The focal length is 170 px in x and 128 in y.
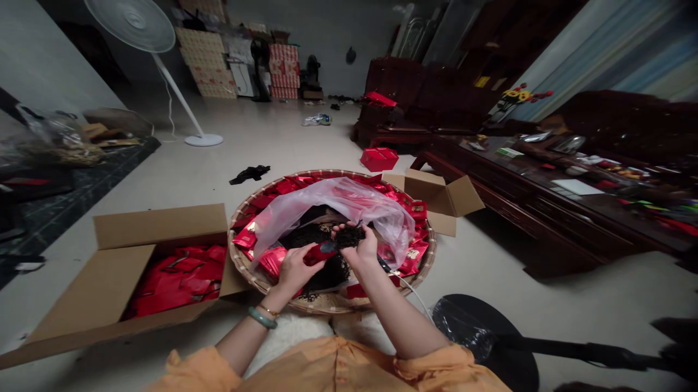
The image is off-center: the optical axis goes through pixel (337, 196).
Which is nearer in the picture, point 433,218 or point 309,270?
point 309,270

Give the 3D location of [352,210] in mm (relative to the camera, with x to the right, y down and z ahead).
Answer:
(45, 56, 501)

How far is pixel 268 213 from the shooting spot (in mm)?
479

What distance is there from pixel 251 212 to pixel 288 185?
181 millimetres

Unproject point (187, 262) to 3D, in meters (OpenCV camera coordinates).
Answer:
(-0.591, 0.349, 0.673)

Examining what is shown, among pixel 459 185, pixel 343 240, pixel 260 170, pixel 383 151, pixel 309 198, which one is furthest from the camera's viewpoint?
pixel 383 151

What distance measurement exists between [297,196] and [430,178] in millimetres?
1119

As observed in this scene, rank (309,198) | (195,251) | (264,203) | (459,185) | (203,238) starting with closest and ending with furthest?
(309,198) < (264,203) < (195,251) < (203,238) < (459,185)

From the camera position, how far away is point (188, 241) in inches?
29.69

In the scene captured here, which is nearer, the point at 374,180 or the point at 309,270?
the point at 309,270

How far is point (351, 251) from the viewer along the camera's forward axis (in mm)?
353

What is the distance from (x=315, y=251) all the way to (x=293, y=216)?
129mm

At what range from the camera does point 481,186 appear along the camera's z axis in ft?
4.066

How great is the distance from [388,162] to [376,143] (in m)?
0.366

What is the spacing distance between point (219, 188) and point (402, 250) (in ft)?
4.587

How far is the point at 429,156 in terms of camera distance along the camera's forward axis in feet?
5.082

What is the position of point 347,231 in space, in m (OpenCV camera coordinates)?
(0.023, 0.106, 0.383)

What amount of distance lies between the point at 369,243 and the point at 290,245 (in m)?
0.292

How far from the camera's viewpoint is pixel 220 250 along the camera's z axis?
734mm

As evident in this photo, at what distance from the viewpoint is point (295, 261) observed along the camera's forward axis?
376mm

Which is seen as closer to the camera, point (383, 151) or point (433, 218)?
point (433, 218)

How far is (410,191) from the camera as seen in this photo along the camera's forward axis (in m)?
1.688

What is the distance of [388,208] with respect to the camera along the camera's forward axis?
1.764 ft
